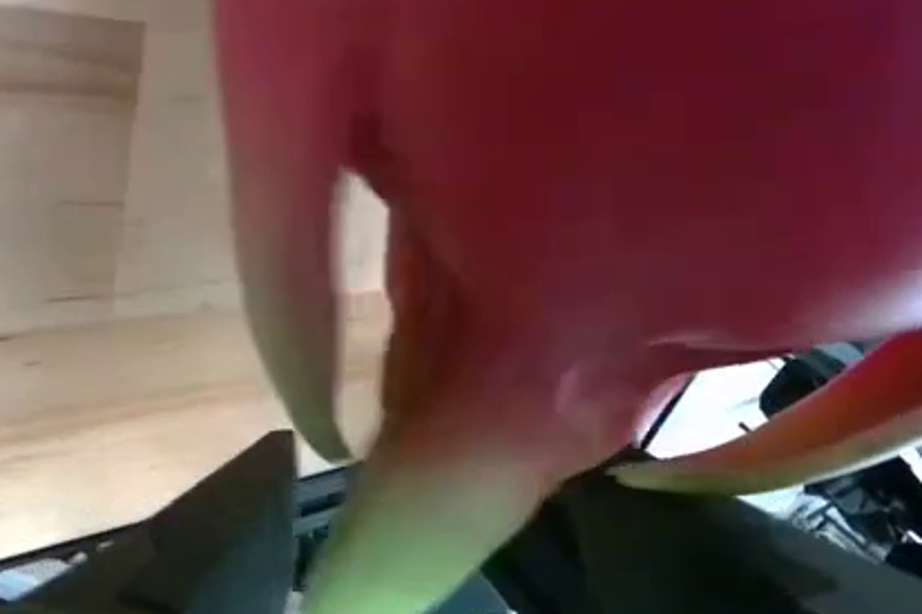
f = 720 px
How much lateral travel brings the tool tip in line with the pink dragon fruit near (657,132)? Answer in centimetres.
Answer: Roughly 1.2 centimeters right.
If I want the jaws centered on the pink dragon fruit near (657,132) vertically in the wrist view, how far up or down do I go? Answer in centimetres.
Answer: You need 5.0 centimeters up.
